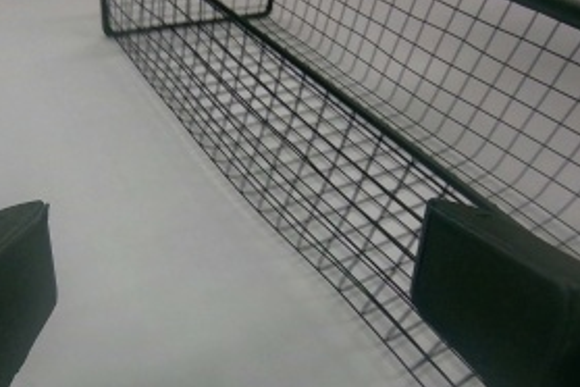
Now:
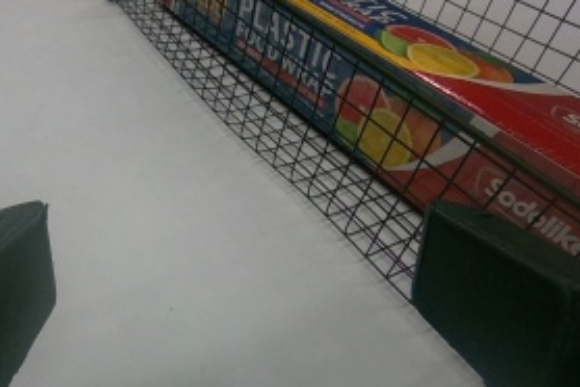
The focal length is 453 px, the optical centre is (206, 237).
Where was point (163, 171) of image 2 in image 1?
[170, 255]
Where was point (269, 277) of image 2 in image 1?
out of view
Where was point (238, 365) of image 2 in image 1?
out of view
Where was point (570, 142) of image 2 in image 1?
out of view
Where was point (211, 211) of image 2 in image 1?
[226, 308]
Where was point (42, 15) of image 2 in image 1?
[34, 54]
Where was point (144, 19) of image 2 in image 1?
[146, 59]
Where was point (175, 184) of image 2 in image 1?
[185, 271]
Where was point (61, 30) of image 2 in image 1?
[55, 72]
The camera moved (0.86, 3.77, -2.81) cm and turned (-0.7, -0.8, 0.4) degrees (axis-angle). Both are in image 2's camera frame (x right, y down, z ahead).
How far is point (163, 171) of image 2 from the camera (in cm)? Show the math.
Same point in image 1: (170, 255)
Lens distortion: small
Corrected for the turn = (170, 255) rotated by (0.7, 0.8, -0.4) degrees = (176, 250)
Disparity in y = 250 - 171 = 79 px
Pixels from centre = 250 - 237 = 13 px
Depth = (focal length * move down - pixels from centre * move ahead) / disparity = (453 * 3.77 - 13 * (-2.81)) / 79 = (1707.81 - (-36.53)) / 79 = 1744.34 / 79 = 22.1 cm
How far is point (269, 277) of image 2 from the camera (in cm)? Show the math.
Same point in image 1: out of view, so can't triangulate
Estimated depth ≈ 18.3 cm
